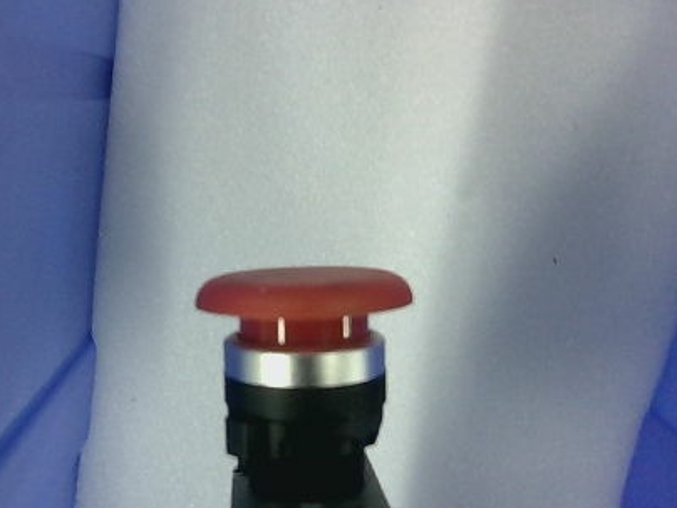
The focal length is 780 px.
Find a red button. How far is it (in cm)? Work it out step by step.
Location: (290, 307)
Edge pixels: (201, 308), (389, 308)
Span in the image = 389 - 201 = 188 px
True span ≈ 3.4 cm
Depth = focal length × true span / span in the image = 780 × 3.4 / 188 = 14.1 cm
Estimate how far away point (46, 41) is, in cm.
16.2
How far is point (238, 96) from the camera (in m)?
0.224
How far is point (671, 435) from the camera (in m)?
0.227
